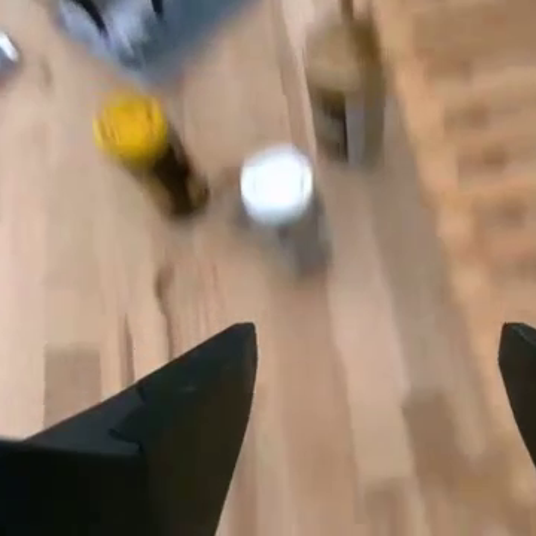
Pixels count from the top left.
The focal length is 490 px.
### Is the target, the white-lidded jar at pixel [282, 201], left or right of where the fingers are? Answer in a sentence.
For alignment with the white-lidded jar at pixel [282, 201], the direction of travel is left.

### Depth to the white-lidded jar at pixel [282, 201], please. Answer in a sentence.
The white-lidded jar at pixel [282, 201] is at a depth of 292 mm.

